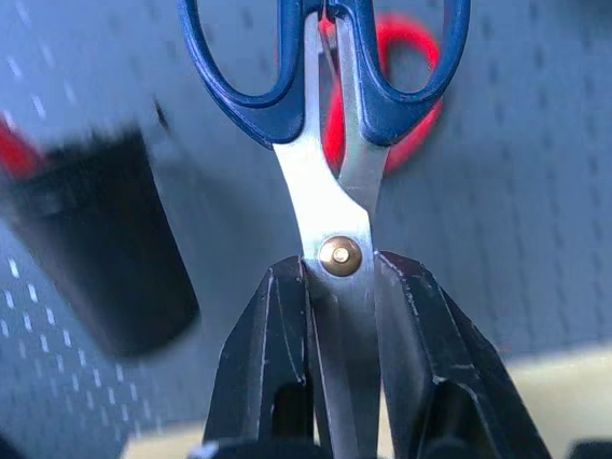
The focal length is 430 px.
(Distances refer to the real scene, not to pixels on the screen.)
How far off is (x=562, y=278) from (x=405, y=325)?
0.310 metres

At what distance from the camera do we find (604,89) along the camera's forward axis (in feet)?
0.864

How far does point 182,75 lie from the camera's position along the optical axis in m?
0.266

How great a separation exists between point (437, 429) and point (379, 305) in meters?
0.034

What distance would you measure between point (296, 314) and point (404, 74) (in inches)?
8.79

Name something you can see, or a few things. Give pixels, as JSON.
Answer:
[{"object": "scissors", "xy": [327, 113]}, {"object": "black cup", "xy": [101, 242]}]

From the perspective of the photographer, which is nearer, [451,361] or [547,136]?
[451,361]

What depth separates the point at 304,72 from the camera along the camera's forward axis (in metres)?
0.097

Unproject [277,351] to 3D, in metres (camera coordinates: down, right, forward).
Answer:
(0.019, -0.005, 0.067)

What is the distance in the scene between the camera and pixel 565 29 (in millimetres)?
248

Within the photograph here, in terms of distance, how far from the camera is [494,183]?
289 millimetres

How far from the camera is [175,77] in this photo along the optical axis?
266mm

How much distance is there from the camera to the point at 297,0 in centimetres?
9.9

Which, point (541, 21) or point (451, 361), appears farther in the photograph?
point (541, 21)

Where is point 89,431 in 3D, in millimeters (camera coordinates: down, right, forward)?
(215, -230, 444)

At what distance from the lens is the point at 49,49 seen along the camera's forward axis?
0.262 metres

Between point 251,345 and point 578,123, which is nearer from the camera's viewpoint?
point 251,345

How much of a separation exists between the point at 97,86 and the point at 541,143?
11.45 inches
